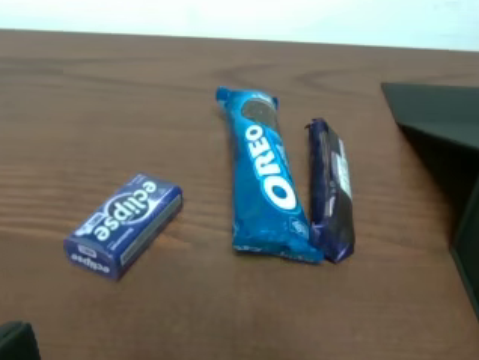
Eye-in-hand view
To stack the blue Oreo packet at (271, 228) on top of the small blue Eclipse gum packet at (113, 237), which way across the picture must the blue Oreo packet at (271, 228) be moved, right or left? Answer: Left
Sweeping a vertical line from the image's left edge toward its right, would it reach the small blue Eclipse gum packet at (113, 237) before the blue Oreo packet at (271, 228)? Answer: Yes
